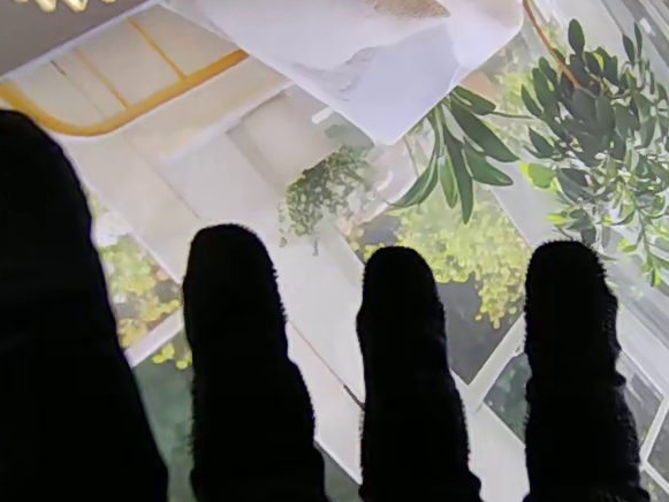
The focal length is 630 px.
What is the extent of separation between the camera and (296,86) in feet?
1.859

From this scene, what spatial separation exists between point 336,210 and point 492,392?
225 millimetres

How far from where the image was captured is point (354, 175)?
0.567 m

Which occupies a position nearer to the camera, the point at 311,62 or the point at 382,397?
the point at 382,397

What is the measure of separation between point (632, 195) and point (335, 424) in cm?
54.0

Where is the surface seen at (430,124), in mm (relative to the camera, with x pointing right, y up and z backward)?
(98, 127, -627)

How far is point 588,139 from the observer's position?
31.18 inches

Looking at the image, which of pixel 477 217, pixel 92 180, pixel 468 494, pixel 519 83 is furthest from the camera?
pixel 519 83

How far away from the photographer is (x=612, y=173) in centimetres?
80.0

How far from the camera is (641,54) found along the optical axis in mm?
902

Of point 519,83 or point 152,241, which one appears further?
point 519,83

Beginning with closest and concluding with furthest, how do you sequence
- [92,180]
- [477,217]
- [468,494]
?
[468,494] < [92,180] < [477,217]

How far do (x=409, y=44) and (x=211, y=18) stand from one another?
192 mm

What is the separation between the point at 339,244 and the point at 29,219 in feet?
1.544

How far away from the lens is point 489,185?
658 millimetres

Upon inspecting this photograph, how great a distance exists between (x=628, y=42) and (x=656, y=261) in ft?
1.109

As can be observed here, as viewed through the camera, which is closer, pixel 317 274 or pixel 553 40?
pixel 317 274

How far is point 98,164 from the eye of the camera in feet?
1.646

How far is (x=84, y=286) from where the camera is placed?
3.35 inches

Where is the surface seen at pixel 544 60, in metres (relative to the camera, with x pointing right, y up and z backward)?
(0.269, 0.244, -0.783)

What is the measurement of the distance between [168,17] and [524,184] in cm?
40.9

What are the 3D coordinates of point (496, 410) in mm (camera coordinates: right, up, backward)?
(153, -149, -578)

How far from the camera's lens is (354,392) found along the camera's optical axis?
0.526 meters
